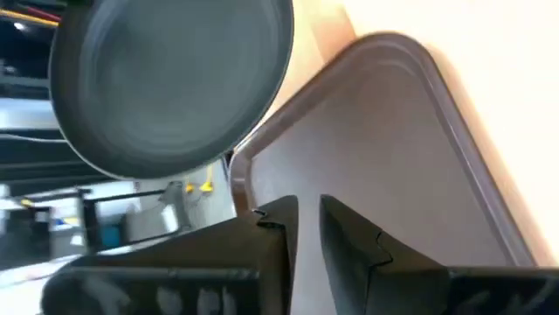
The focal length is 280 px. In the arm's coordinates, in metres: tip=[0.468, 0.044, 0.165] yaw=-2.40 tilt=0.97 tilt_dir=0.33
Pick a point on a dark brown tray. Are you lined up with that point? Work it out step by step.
Dark brown tray: at (383, 157)
Going straight down, the gripper lands at: (473, 184)
Gap right in the image ~ -0.076 m
Gap up in the image ~ 0.019 m
Image right, in the arm's axes = (cos(yaw), sin(yaw)) = (cos(-2.40), sin(-2.40)) = (-0.737, -0.675)
Image up, in the arm's axes = (-sin(yaw), cos(yaw)) = (0.675, -0.737)
Move = gap right * image right + gap up * image up = -0.076 * (-0.737, -0.675) + 0.019 * (0.675, -0.737) = (0.069, 0.037) m
New position = tip + move = (0.468, 0.044) + (0.069, 0.037) = (0.537, 0.081) m
Length of the move = sqrt(0.069**2 + 0.037**2) = 0.078 m
Lined up (within 0.02 m)? 0.078 >= 0.02, so no
